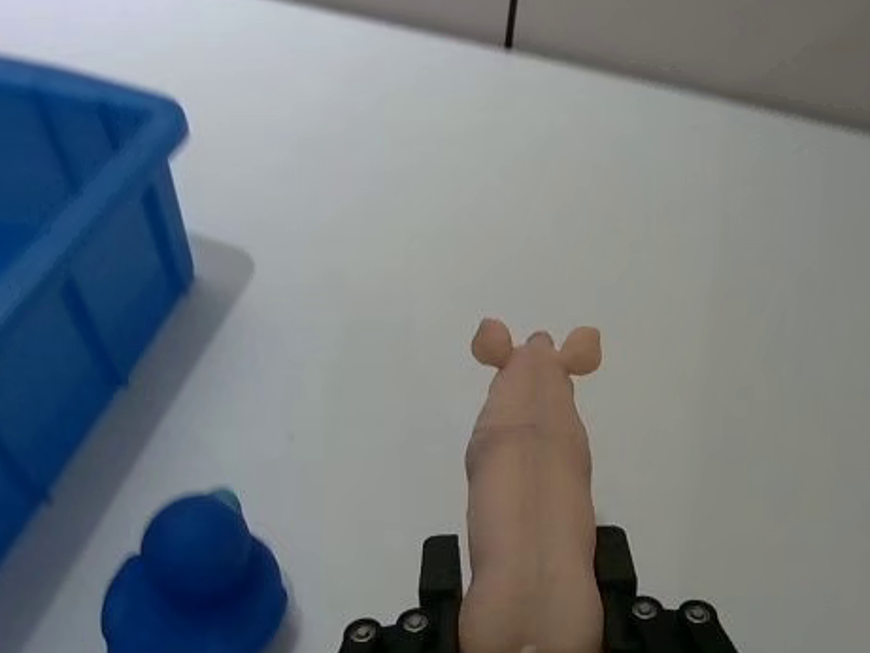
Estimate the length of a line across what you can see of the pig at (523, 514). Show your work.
Actual size: about 2.8 cm
Edge pixels: (467, 514), (595, 514)
Apparent size = 595 - 467 = 128 px
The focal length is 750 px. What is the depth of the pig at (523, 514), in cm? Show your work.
Depth = focal length * actual size / apparent size = 750 * 2.8 / 128 = 16.4 cm
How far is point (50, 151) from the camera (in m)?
0.267
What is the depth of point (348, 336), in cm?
29.1
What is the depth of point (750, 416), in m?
0.292
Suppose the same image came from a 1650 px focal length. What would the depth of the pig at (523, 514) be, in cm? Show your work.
Depth = focal length * actual size / apparent size = 1650 * 2.8 / 128 = 36.1 cm
